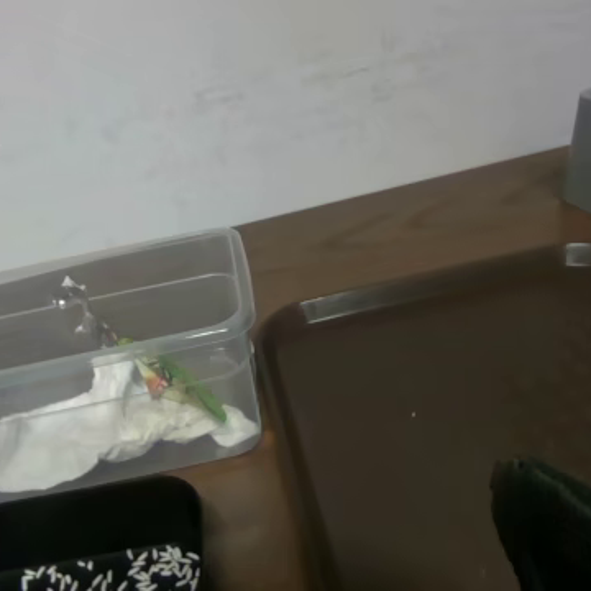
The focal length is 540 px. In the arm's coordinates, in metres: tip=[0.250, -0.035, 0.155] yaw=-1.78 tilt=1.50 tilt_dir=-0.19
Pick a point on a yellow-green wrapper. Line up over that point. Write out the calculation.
Yellow-green wrapper: at (179, 381)
Where the gripper would land: below the image
Offset right in the image ≈ -0.052 m
Offset up in the image ≈ 0.165 m
Image right, in the arm's axes = (cos(yaw), sin(yaw)) = (cos(-1.78), sin(-1.78)) = (-0.208, -0.978)
Image up, in the arm's axes = (-sin(yaw), cos(yaw)) = (0.978, -0.208)
Move = offset right × image right + offset up × image up = -0.052 × (-0.208, -0.978) + 0.165 × (0.978, -0.208) = (0.172, 0.017) m
Target = tip + move = (0.250, -0.035) + (0.172, 0.017) = (0.422, -0.018) m
Length of the move = √(0.172² + 0.017²) = 0.173 m
Already lined up (within 0.02 m)? 0.173 ≥ 0.02, so no
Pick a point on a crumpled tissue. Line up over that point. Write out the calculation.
Crumpled tissue: at (99, 430)
Where the gripper would land: below the image
Offset right in the image ≈ -0.106 m
Offset up in the image ≈ 0.162 m
Image right, in the arm's axes = (cos(yaw), sin(yaw)) = (cos(-1.78), sin(-1.78)) = (-0.208, -0.978)
Image up, in the arm's axes = (-sin(yaw), cos(yaw)) = (0.978, -0.208)
Move = offset right × image right + offset up × image up = -0.106 × (-0.208, -0.978) + 0.162 × (0.978, -0.208) = (0.180, 0.070) m
Target = tip + move = (0.250, -0.035) + (0.180, 0.070) = (0.430, 0.035) m
Length of the move = √(0.180² + 0.070²) = 0.193 m
Already lined up (within 0.02 m)? 0.193 ≥ 0.02, so no
